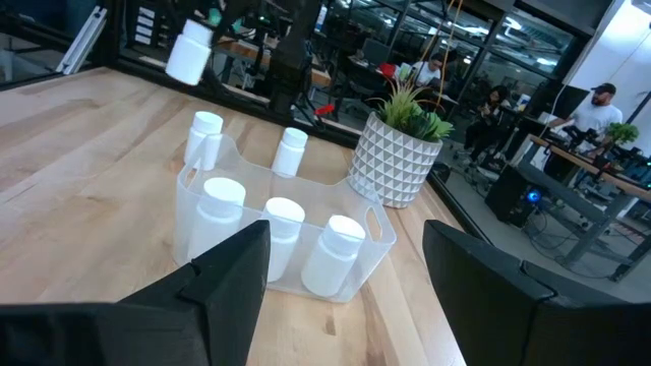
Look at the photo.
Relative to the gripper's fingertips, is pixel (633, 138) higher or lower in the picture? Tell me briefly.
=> In the picture, pixel (633, 138) appears higher than the gripper's fingertips.
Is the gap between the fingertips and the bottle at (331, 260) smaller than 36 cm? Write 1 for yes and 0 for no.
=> 1
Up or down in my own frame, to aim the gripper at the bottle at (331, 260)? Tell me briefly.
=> Shift down.
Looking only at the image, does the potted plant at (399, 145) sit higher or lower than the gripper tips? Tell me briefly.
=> In the image, the potted plant at (399, 145) appears higher than the gripper tips.
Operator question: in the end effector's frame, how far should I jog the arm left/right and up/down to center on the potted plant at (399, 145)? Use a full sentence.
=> It's 10.7 cm right and 7.1 cm down in the gripper's frame.
